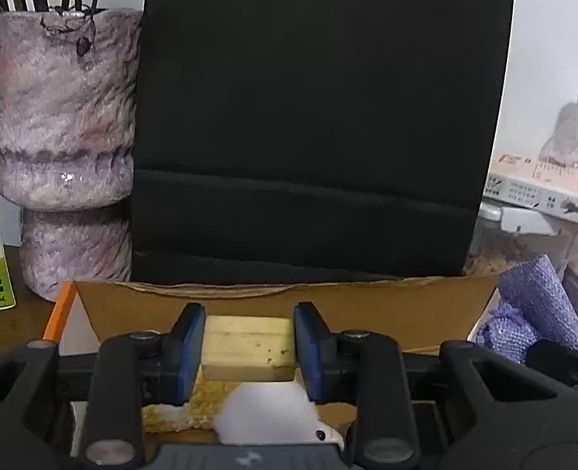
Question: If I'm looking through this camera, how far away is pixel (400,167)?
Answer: roughly 31.7 centimetres

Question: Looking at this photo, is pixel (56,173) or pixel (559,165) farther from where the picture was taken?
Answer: pixel (559,165)

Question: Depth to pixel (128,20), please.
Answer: roughly 28.8 centimetres

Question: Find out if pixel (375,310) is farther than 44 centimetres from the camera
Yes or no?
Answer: no

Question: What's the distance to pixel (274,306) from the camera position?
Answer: roughly 31.6 centimetres

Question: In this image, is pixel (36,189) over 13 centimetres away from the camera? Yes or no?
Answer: yes

